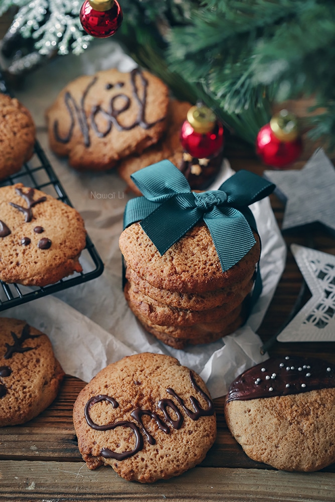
### What's the length of the vector from the spot at (x=118, y=414) to the stack of cookies at (x=186, y=286)? Use a full sentence.
The actual distance between the spot at (x=118, y=414) and the stack of cookies at (x=186, y=286) is close to 8 centimeters.

### The stack of cookies nearer to the lens than the glossy red ornament at (x=278, y=142)?
Yes.

### What's the distance between the teal ribbon bow at (x=194, y=207) and the christmas cookie at (x=144, y=418)? Use a full sentence.
The segment joining the teal ribbon bow at (x=194, y=207) and the christmas cookie at (x=144, y=418) has a length of 13 centimeters.

### From the camera, how far is the christmas cookie at (x=144, y=418)? Use a full sentence.
The camera is separated from the christmas cookie at (x=144, y=418) by 42 centimeters.

### What's the straight distance from the glossy red ornament at (x=278, y=142) over to the spot at (x=95, y=398)? Use a full sentence.
The spot at (x=95, y=398) lies at a distance from the glossy red ornament at (x=278, y=142) of about 20 centimeters.

